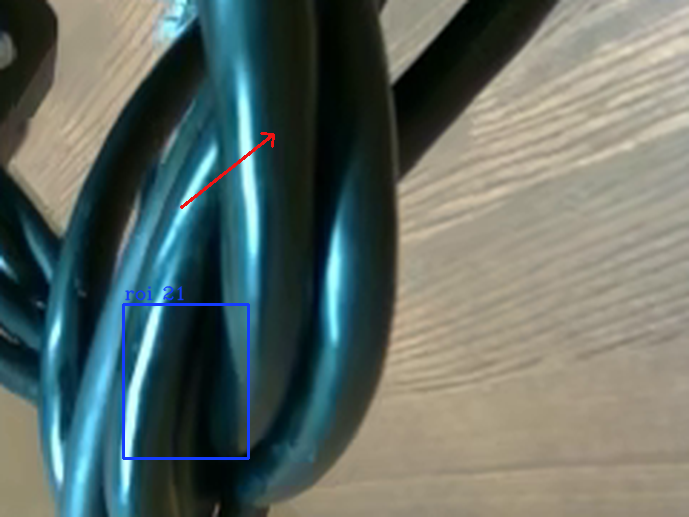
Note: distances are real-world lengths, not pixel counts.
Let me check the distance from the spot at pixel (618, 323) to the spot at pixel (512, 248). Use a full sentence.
Going straight from the spot at pixel (618, 323) to the spot at pixel (512, 248) covers 3.0 inches.

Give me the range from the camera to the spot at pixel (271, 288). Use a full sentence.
Along the camera's viewing axis, the spot at pixel (271, 288) is 2.7 inches out.

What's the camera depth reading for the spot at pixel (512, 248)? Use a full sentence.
Measured from the camera, the spot at pixel (512, 248) is 24.0 inches away.

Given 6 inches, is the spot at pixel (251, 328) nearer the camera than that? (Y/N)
Y

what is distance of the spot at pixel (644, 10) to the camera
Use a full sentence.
From the viewpoint of this photo, the spot at pixel (644, 10) is 18.5 inches away.

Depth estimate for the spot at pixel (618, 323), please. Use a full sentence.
From where the picture was taken, the spot at pixel (618, 323) is about 23.5 inches away.

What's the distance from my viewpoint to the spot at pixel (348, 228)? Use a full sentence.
From the lens, the spot at pixel (348, 228) is about 2.7 inches away.

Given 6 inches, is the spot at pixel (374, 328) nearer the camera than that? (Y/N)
Y

